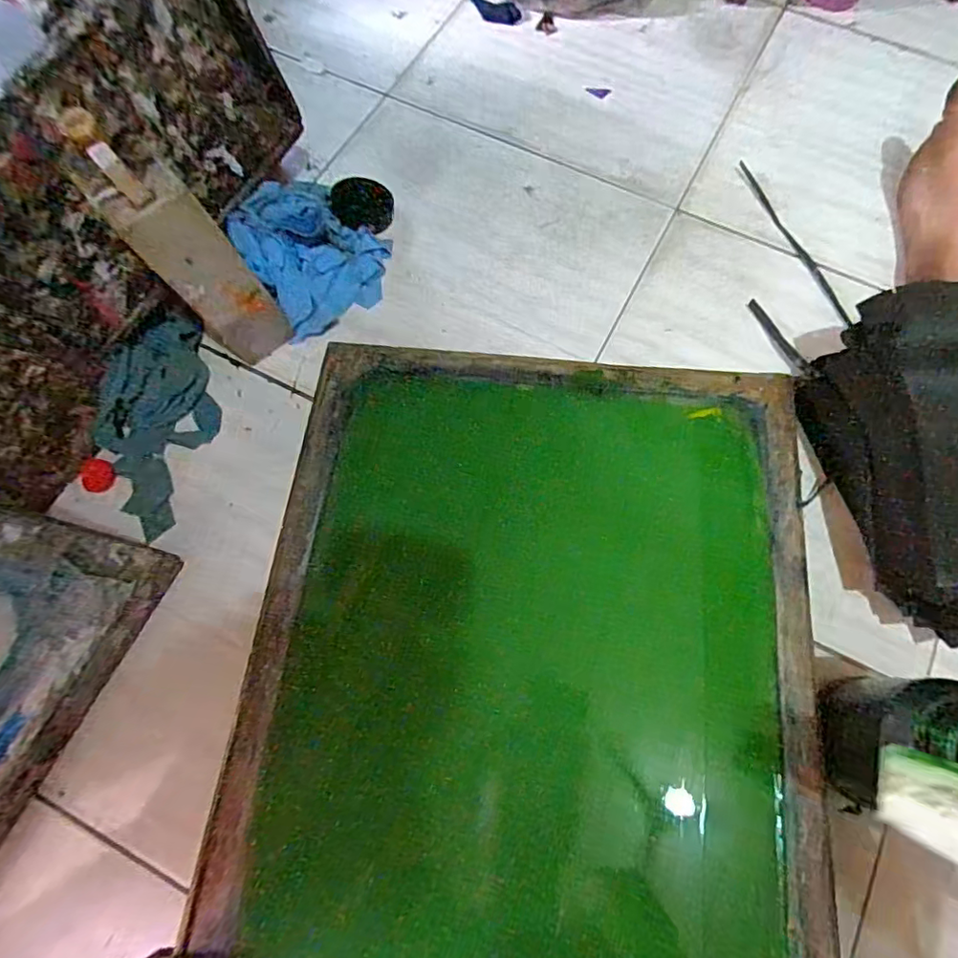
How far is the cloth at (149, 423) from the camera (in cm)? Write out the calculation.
Opposite edges: (174, 311), (147, 542)
Actual span ≈ 22.2 cm
Span in the image = √((174 − 147)² + (542 − 311)²) = 233 px
Focal length ≈ 570 px
Depth = focal length × actual span ÷ span in the image = 570 × 22.2 ÷ 233 = 54.3 cm
